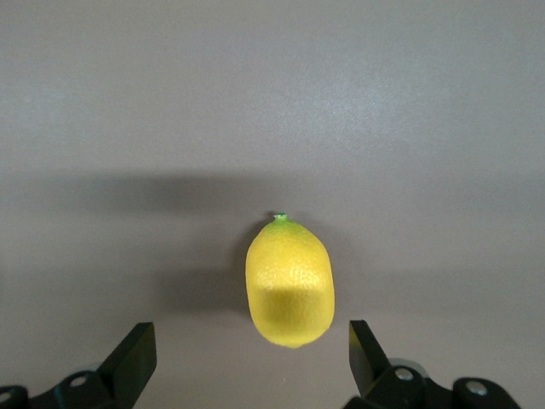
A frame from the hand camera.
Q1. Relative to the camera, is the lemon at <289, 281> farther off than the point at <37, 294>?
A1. No

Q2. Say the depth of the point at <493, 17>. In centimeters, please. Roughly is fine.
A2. ~23 centimeters

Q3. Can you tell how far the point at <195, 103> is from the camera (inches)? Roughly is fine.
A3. ~9 inches

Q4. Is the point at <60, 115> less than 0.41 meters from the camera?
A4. Yes

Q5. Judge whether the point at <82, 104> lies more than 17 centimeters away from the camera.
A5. Yes

